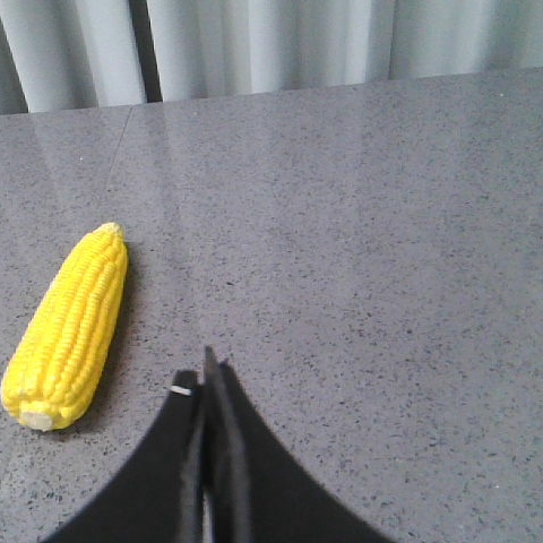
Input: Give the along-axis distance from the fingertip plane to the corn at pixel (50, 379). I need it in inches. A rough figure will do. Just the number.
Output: 6
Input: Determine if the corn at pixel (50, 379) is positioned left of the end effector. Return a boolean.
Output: True
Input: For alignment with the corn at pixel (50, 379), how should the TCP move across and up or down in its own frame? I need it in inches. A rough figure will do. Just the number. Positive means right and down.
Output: -3, 4
